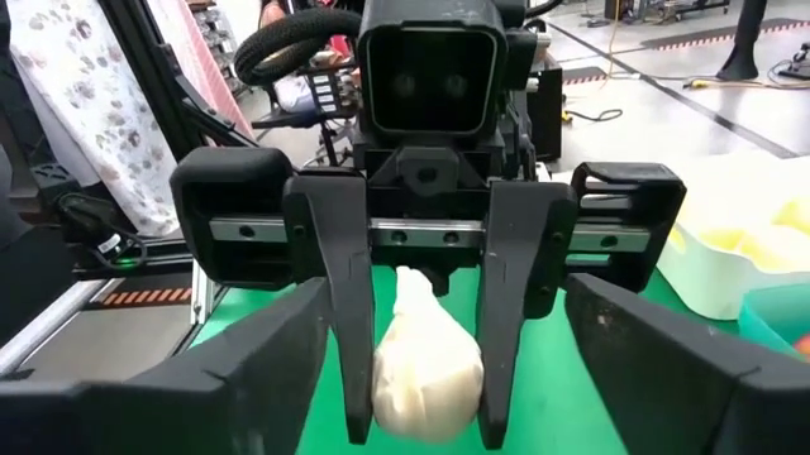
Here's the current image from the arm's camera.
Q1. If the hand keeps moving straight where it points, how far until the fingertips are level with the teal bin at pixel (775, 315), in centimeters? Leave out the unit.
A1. 17.8

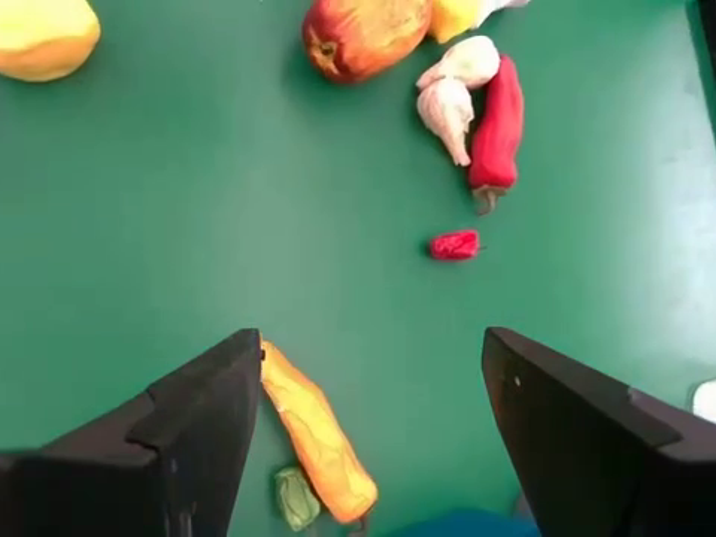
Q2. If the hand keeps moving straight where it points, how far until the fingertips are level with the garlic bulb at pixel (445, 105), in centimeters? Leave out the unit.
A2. 28.4

